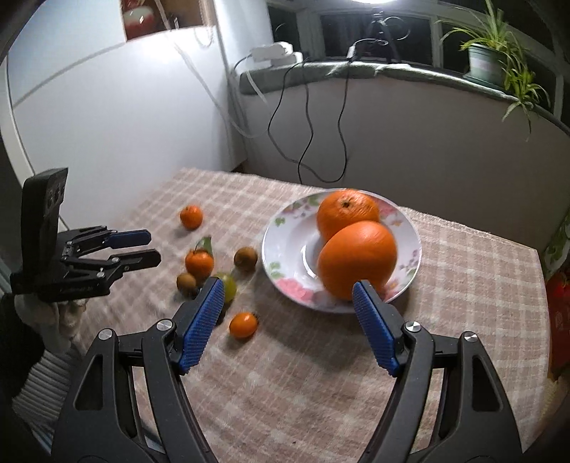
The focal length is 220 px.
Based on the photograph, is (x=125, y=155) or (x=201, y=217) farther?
(x=125, y=155)

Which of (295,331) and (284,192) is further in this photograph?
(284,192)

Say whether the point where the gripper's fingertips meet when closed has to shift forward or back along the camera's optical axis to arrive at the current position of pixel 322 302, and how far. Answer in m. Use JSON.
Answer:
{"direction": "forward", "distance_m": 0.059}

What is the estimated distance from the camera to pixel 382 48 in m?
0.45

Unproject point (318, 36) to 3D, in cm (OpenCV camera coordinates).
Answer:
(18.8, -109.7, 92.1)

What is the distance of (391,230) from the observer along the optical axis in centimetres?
24.7

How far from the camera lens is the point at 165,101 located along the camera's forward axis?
17.45 inches

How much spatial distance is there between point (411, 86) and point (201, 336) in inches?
22.61

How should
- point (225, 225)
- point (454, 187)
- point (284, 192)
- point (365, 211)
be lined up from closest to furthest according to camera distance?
point (365, 211)
point (225, 225)
point (284, 192)
point (454, 187)

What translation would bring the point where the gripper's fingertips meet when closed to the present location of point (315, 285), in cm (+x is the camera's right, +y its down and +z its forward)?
(3.0, 2.7, 9.5)

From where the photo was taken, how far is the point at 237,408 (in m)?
0.14

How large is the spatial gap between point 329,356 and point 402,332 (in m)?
0.13

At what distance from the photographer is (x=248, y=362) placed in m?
0.18

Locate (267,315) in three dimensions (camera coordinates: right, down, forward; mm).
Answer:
(-20, 96, 217)

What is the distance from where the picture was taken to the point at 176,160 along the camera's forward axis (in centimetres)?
53.9

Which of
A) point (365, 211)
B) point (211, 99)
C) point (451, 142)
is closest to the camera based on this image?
point (365, 211)

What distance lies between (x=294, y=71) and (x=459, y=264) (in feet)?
1.88

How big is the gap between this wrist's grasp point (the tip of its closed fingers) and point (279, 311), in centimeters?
10.6

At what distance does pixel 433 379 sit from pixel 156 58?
2.531 feet

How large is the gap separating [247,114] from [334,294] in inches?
26.11

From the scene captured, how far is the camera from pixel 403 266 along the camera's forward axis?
20.4cm

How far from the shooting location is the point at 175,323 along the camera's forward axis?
0.07 m

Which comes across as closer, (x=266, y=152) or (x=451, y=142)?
(x=451, y=142)

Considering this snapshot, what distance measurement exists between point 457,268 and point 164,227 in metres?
0.46

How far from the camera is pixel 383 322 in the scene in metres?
0.08

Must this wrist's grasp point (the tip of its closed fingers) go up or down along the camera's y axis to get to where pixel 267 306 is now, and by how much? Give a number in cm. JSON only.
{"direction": "down", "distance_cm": 5.2}

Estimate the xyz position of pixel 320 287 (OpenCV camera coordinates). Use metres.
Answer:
(0.036, 0.065, 0.222)
